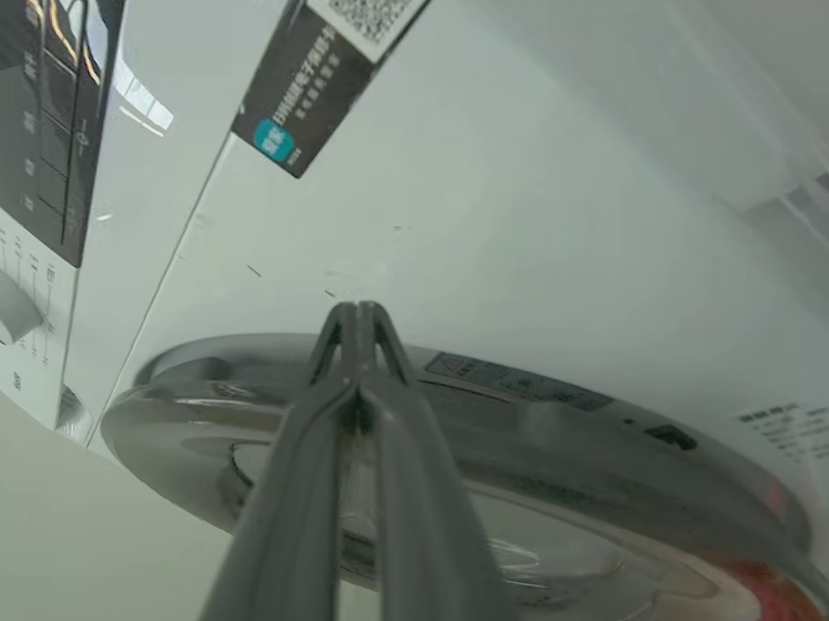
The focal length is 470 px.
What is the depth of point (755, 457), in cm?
19.5
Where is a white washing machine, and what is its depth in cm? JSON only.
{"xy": [508, 220], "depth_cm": 15.2}
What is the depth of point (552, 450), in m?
0.18
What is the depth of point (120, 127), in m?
0.18
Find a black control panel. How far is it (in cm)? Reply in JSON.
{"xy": [24, 87], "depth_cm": 18.9}
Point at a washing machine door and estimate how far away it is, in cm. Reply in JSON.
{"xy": [554, 466], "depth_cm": 17.8}
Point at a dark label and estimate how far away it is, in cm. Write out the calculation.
Pixel: (331, 57)
Edges: (284, 19), (369, 82)
Apparent span = sqrt((369 - 284)^2 + (82 - 19)^2) = 106 px
True span ≈ 3.0 cm
Depth = focal length * true span / apparent span = 470 * 3.0 / 106 = 13.3 cm
